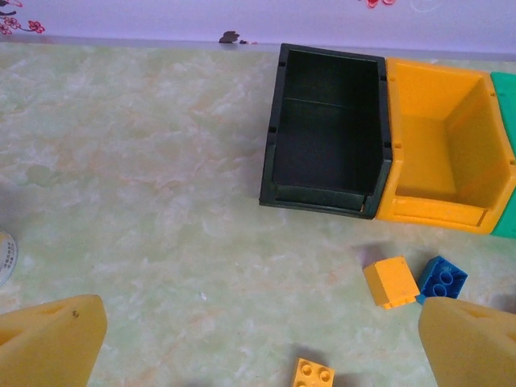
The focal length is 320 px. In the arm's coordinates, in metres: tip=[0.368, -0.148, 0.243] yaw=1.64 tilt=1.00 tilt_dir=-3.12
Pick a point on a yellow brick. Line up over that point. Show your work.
Yellow brick: pixel (389, 278)
Going straight down, the gripper lands at: (243, 338)
Error right in the picture ≈ 0.135 m
Error up in the picture ≈ 0.053 m
Picture right, in the arm's axes = (cos(yaw), sin(yaw)) = (cos(1.64), sin(1.64)) = (-0.069, 0.998)
Picture up, in the arm's axes = (-sin(yaw), cos(yaw)) = (-0.998, -0.069)
Move = error right * picture right + error up * picture up = 0.135 * (-0.069, 0.998) + 0.053 * (-0.998, -0.069) = (-0.062, 0.131) m
Target = tip + move = (0.368, -0.148) + (-0.062, 0.131) = (0.306, -0.017) m
Length of the move = sqrt((-0.062)^2 + 0.131^2) = 0.145 m
Lined up already (within 0.02 m)? 0.145 >= 0.02, so no
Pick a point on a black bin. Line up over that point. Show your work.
Black bin: pixel (328, 151)
Going straight down, the gripper lands at: (243, 338)
Error right in the picture ≈ 0.096 m
Error up in the picture ≈ 0.212 m
Picture right, in the arm's axes = (cos(yaw), sin(yaw)) = (cos(1.64), sin(1.64)) = (-0.069, 0.998)
Picture up, in the arm's axes = (-sin(yaw), cos(yaw)) = (-0.998, -0.069)
Move = error right * picture right + error up * picture up = 0.096 * (-0.069, 0.998) + 0.212 * (-0.998, -0.069) = (-0.218, 0.081) m
Target = tip + move = (0.368, -0.148) + (-0.218, 0.081) = (0.150, -0.067) m
Length of the move = sqrt((-0.218)^2 + 0.081^2) = 0.233 m
Lined up already (within 0.02 m)? 0.233 >= 0.02, so no
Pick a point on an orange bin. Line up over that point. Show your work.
Orange bin: pixel (452, 179)
Going straight down, the gripper lands at: (243, 338)
Error right in the picture ≈ 0.245 m
Error up in the picture ≈ 0.179 m
Picture right, in the arm's axes = (cos(yaw), sin(yaw)) = (cos(1.64), sin(1.64)) = (-0.069, 0.998)
Picture up, in the arm's axes = (-sin(yaw), cos(yaw)) = (-0.998, -0.069)
Move = error right * picture right + error up * picture up = 0.245 * (-0.069, 0.998) + 0.179 * (-0.998, -0.069) = (-0.196, 0.232) m
Target = tip + move = (0.368, -0.148) + (-0.196, 0.232) = (0.172, 0.084) m
Length of the move = sqrt((-0.196)^2 + 0.232^2) = 0.304 m
Lined up already (within 0.02 m)? 0.304 >= 0.02, so no
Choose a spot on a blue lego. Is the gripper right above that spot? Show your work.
Blue lego: pixel (441, 280)
Going straight down, the gripper lands at: (243, 338)
Error right in the picture ≈ 0.191 m
Error up in the picture ≈ 0.055 m
Picture right, in the arm's axes = (cos(yaw), sin(yaw)) = (cos(1.64), sin(1.64)) = (-0.069, 0.998)
Picture up, in the arm's axes = (-sin(yaw), cos(yaw)) = (-0.998, -0.069)
Move = error right * picture right + error up * picture up = 0.191 * (-0.069, 0.998) + 0.055 * (-0.998, -0.069) = (-0.068, 0.187) m
Target = tip + move = (0.368, -0.148) + (-0.068, 0.187) = (0.300, 0.039) m
Length of the move = sqrt((-0.068)^2 + 0.187^2) = 0.199 m
Lined up (within 0.02 m)? 0.199 >= 0.02, so no
